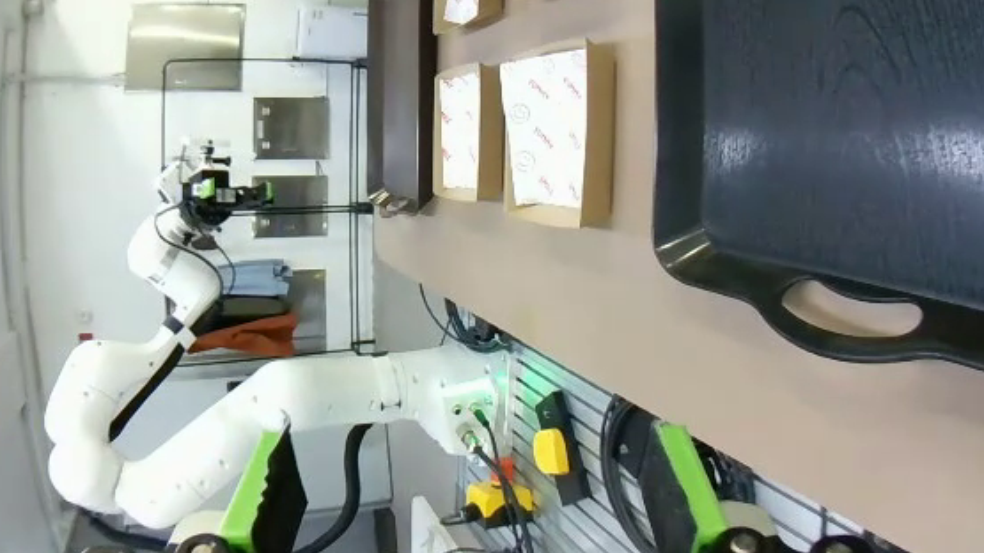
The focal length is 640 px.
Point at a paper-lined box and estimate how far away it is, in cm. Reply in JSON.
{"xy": [559, 89], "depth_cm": 50.4}
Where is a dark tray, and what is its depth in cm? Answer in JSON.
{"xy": [394, 169], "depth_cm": 94.8}
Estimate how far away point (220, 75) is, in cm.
365.1
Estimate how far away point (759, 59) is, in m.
0.33
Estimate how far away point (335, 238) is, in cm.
413.1
